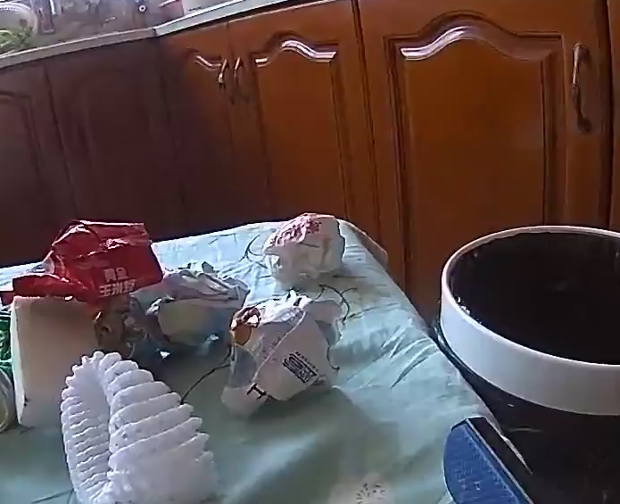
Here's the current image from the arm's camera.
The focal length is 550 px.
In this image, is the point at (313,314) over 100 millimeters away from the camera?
Yes.

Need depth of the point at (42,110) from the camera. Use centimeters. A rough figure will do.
140 centimeters.

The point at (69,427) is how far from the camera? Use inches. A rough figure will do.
9 inches.

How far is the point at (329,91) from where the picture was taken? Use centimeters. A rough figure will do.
101 centimeters.

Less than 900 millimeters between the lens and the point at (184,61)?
No.

